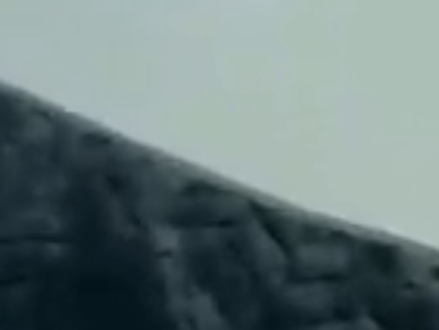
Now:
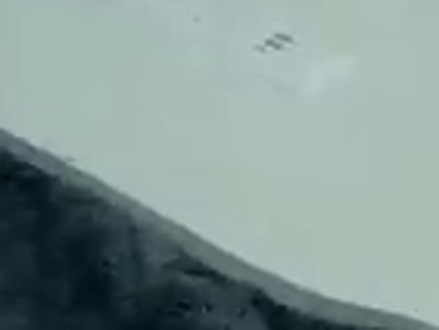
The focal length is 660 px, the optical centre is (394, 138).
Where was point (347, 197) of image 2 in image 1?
[283, 91]
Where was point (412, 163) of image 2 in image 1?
[331, 60]
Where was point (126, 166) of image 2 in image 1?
[94, 79]
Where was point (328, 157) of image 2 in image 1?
[262, 58]
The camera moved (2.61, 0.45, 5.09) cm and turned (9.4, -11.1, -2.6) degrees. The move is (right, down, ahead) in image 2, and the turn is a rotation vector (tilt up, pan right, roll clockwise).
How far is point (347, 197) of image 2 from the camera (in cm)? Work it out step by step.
Same point in image 1: (283, 91)
Lens distortion: small
Corrected for the turn = (283, 91) rotated by (-9.4, 11.1, 2.6) degrees = (412, 198)
Parallax in x = 412 - 347 = 65 px
Pixels from centre = 412 - 394 = 18 px
Depth = (focal length * move right - pixels from centre * move ahead) / parallax = (660 * 2.61 - 18 * 5.09) / 65 = (1722.6 - 91.62) / 65 = 1630.98 / 65 = 25.1 cm
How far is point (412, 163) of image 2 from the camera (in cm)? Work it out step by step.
Same point in image 1: (331, 60)
Lens distortion: small
Corrected for the turn = (331, 60) rotated by (-9.4, 11.1, 2.6) degrees = (461, 169)
Parallax in x = 461 - 412 = 49 px
Pixels from centre = 461 - 394 = 67 px
Depth = (focal length * move right - pixels from centre * move ahead) / parallax = (660 * 2.61 - 67 * 5.09) / 49 = (1722.6 - 341.03) / 49 = 1381.57 / 49 = 28.2 cm
